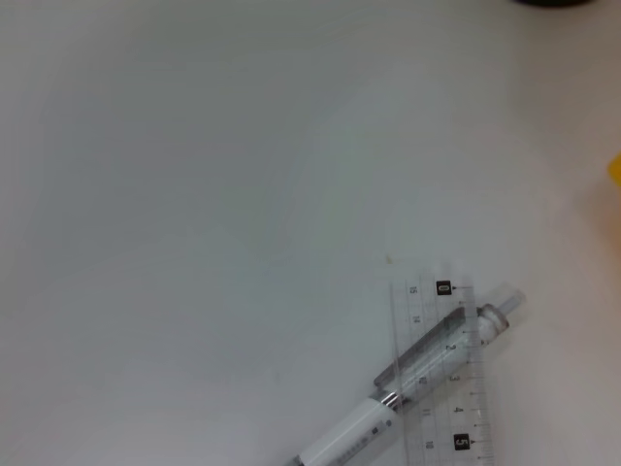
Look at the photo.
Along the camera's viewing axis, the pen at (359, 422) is 192 mm out.
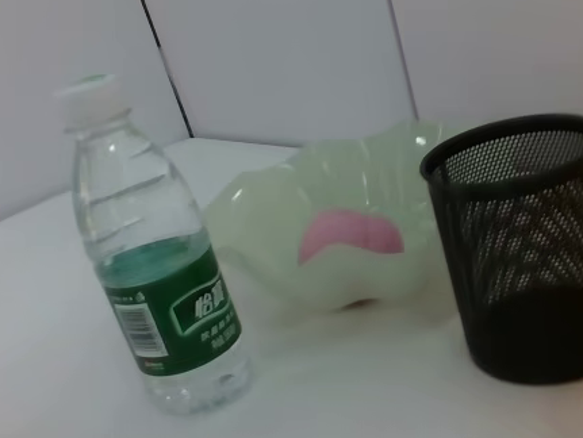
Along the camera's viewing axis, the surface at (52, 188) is 930 mm out.
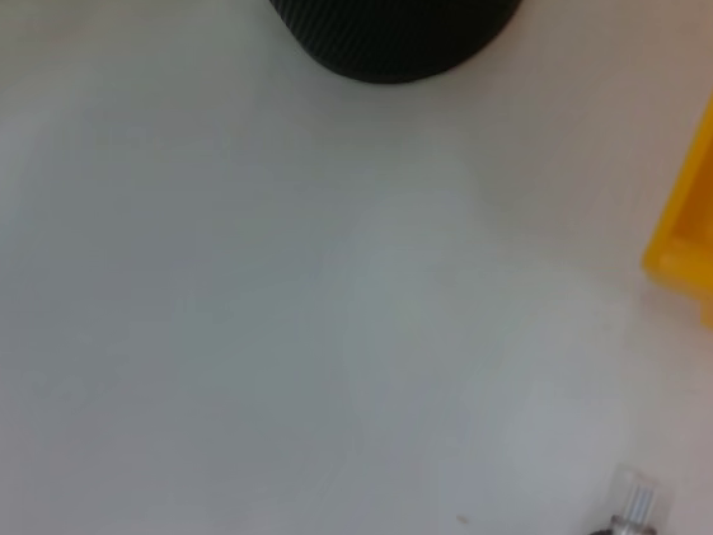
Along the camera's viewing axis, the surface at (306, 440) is 215 mm out.
